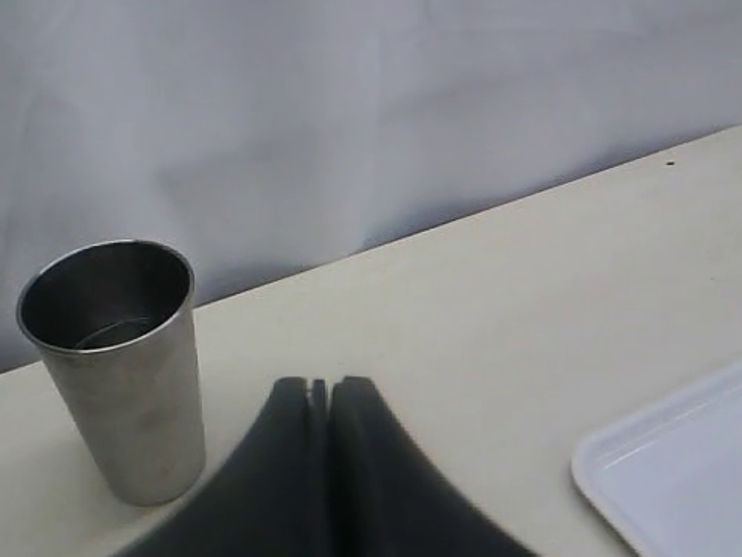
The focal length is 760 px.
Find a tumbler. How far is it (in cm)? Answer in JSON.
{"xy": [122, 366], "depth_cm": 38.0}
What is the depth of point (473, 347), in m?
0.56
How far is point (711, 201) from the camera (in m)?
0.69
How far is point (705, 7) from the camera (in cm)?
69.1
